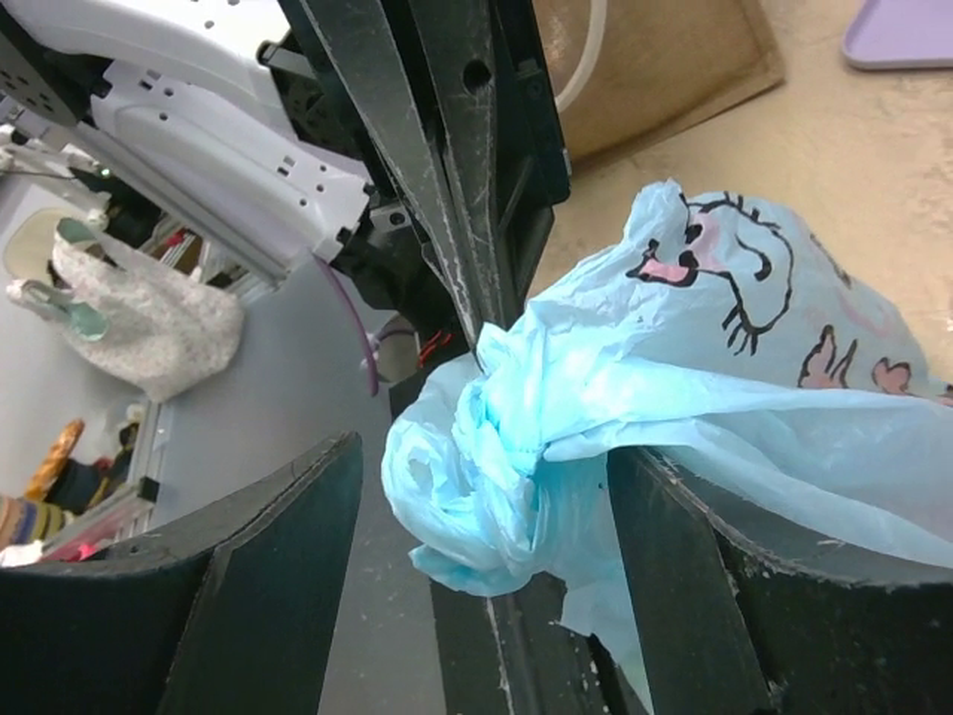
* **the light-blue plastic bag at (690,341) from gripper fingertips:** 5.8 cm.
